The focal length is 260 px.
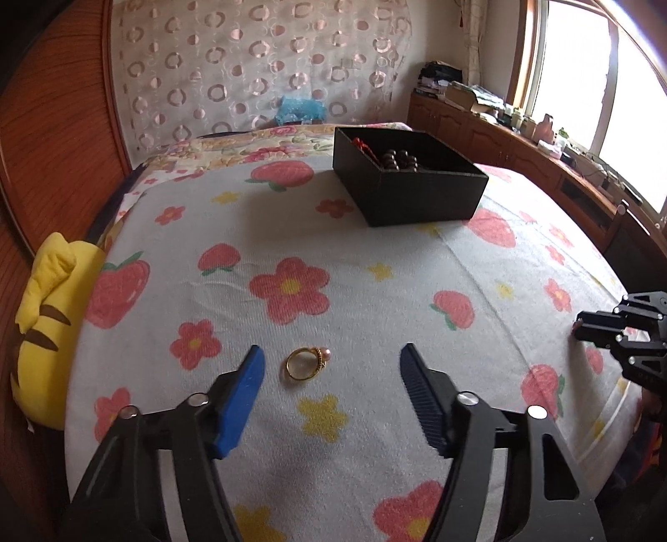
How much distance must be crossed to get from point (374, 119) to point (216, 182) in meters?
2.096

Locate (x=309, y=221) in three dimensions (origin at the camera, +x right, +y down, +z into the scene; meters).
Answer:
(-0.021, -0.056, 0.225)

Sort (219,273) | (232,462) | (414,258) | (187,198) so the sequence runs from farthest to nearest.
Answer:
1. (187,198)
2. (414,258)
3. (219,273)
4. (232,462)

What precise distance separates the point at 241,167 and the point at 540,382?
1.282ft

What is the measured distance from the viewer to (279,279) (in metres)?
0.179

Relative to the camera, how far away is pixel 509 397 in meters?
0.126

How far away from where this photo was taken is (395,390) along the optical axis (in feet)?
0.432

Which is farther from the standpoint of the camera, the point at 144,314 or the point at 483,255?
the point at 483,255

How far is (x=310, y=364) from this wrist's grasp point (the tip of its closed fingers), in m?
0.019

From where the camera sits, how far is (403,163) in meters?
0.258

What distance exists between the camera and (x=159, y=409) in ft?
0.361

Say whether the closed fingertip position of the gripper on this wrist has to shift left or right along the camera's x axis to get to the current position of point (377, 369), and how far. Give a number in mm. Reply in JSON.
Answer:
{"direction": "right", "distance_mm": 26}

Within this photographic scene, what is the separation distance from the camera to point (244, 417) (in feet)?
0.271

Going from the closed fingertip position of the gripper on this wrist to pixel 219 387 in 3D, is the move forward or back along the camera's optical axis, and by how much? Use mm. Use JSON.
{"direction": "back", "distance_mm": 50}

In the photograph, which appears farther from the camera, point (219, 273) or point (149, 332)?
point (219, 273)

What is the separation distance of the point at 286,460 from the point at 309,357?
0.199 feet

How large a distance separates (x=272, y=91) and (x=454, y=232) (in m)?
2.002

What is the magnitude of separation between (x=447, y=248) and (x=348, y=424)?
0.558ft

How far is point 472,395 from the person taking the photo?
0.229 ft

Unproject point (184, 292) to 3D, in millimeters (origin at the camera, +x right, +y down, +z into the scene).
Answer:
(-109, 6, 166)

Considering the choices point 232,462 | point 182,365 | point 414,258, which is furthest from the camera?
point 414,258

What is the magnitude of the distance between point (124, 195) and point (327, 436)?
3.073 ft

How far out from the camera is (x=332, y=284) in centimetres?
17.8

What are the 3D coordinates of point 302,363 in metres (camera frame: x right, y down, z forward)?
(-0.017, 0.045, 0.140)

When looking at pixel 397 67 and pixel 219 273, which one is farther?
pixel 397 67

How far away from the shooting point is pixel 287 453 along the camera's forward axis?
0.348ft

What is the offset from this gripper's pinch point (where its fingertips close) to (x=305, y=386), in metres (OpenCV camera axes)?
(-0.015, 0.021, 0.000)
